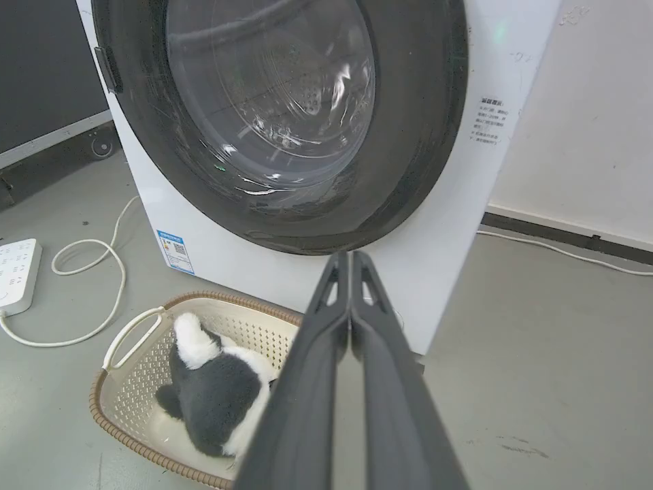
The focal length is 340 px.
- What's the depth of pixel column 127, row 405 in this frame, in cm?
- It's about 49.4 cm away.
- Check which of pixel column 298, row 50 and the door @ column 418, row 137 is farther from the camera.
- pixel column 298, row 50
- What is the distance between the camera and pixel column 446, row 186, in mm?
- The camera is 401 mm from pixel column 446, row 186.
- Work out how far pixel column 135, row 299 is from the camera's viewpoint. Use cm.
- Pixel column 135, row 299 sits about 74.7 cm away.
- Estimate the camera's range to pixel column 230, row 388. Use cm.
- I'd estimate 47.3 cm.
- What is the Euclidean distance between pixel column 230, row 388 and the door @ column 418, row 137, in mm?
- They're about 411 mm apart.
